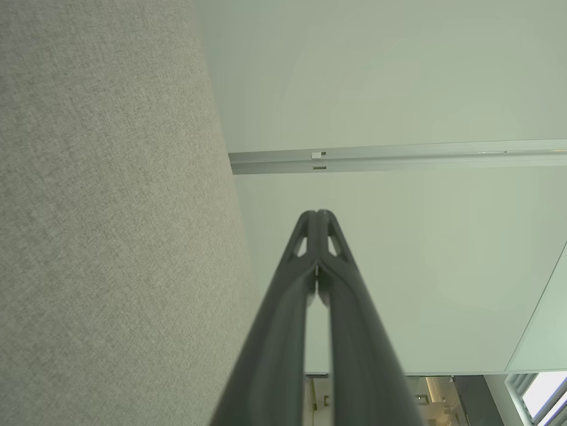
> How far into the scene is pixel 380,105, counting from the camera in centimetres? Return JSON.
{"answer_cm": 60.6}
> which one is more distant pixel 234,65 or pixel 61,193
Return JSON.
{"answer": "pixel 234,65"}
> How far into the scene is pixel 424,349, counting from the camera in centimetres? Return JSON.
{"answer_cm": 103.1}
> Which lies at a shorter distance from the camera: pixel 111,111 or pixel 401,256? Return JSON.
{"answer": "pixel 111,111"}
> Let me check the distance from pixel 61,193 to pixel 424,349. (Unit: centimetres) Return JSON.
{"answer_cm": 120.2}
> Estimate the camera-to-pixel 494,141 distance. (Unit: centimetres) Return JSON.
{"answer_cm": 59.0}
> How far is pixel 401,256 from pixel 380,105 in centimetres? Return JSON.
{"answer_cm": 44.8}
